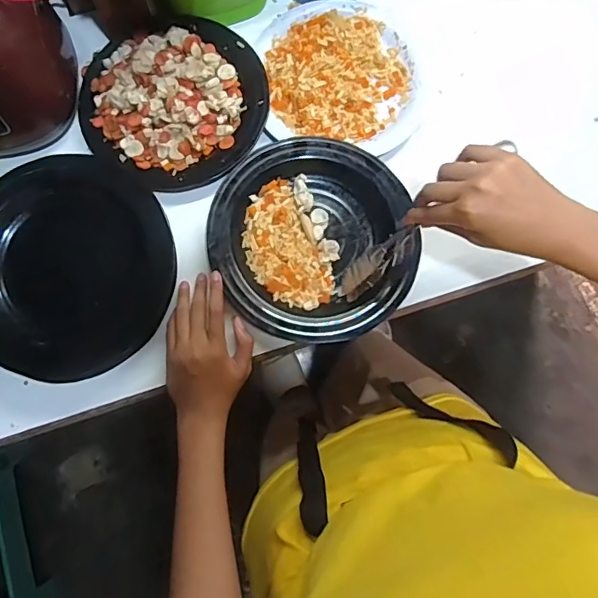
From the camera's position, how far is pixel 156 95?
530 mm

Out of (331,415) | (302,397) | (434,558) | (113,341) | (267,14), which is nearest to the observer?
(434,558)

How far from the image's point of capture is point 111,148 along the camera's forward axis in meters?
0.544

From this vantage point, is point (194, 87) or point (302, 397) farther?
point (302, 397)

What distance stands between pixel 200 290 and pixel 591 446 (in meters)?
1.285

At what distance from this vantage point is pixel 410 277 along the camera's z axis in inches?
21.24

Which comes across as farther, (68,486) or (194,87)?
(68,486)

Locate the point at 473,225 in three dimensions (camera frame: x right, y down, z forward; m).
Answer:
(0.138, -0.064, 0.414)

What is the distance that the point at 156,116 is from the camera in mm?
537

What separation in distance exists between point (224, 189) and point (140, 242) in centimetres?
11.2

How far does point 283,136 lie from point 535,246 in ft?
0.964

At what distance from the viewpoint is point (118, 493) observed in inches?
54.82

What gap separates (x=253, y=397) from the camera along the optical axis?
4.233 feet

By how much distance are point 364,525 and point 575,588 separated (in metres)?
0.145

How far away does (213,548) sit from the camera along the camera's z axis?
17.09 inches

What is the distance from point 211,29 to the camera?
0.559 metres

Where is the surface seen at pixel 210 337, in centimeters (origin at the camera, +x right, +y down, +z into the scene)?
(-9.3, 3.4, 50.7)

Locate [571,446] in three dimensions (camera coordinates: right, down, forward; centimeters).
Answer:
(67.3, 34.8, 143.1)

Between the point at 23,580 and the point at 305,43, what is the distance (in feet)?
4.050

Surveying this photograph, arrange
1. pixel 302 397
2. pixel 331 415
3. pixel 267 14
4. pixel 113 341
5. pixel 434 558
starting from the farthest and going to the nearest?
pixel 302 397 > pixel 331 415 > pixel 267 14 > pixel 113 341 > pixel 434 558

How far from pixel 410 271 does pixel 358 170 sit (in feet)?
0.415

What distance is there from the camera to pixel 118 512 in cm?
139.0

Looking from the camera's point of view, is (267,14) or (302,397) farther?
(302,397)
